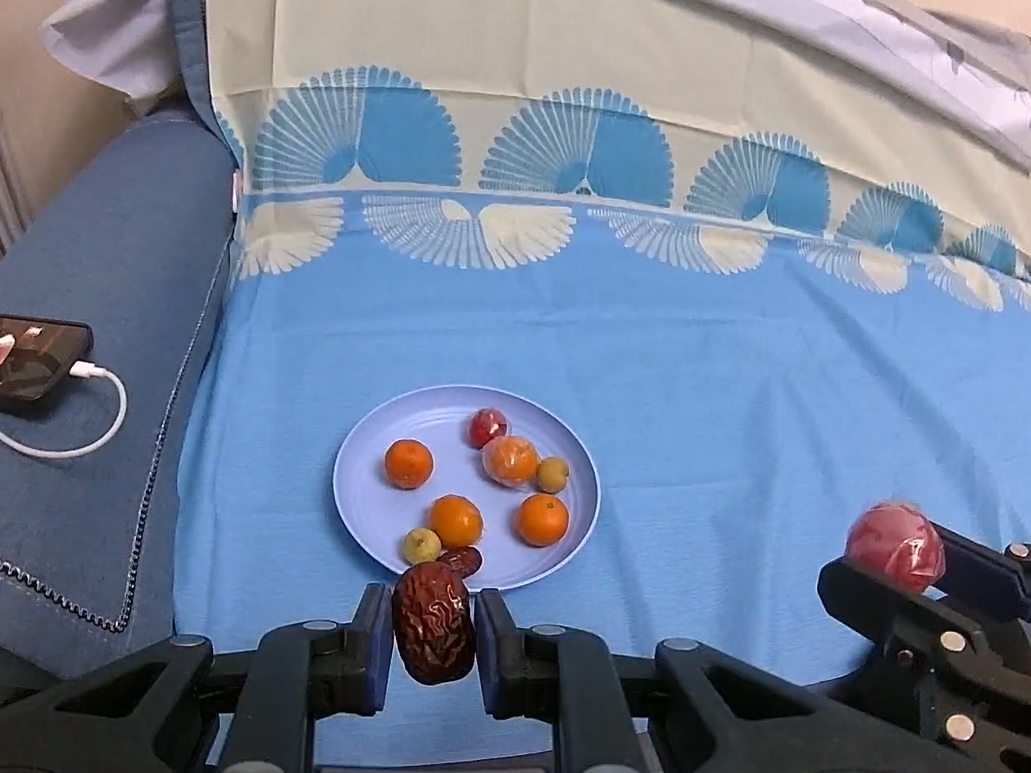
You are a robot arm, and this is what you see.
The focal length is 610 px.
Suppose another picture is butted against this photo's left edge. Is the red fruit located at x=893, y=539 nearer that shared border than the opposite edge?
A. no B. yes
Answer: A. no
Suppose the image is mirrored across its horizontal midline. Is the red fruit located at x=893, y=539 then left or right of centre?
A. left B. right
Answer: B. right
